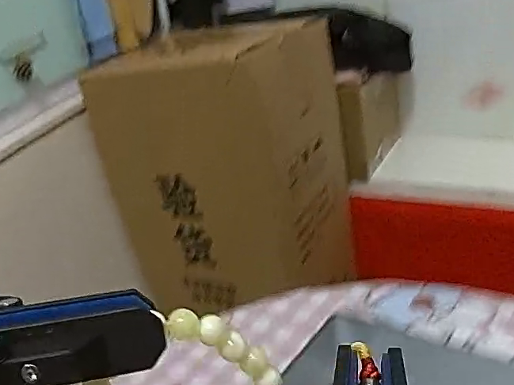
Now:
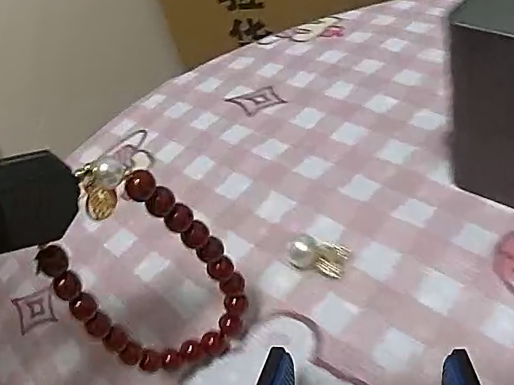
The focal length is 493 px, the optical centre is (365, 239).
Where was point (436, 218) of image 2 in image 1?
out of view
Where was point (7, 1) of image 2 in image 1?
out of view
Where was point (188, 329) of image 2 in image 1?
out of view
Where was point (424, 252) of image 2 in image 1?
out of view
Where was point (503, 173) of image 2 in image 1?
out of view
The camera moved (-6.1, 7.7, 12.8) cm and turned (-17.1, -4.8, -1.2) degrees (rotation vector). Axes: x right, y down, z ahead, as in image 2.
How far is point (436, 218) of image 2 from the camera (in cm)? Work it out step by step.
In image 1: out of view, so can't triangulate
Estimated depth: about 17.1 cm
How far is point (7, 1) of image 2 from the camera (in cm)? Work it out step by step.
In image 1: out of view, so can't triangulate
Estimated depth: about 57.5 cm
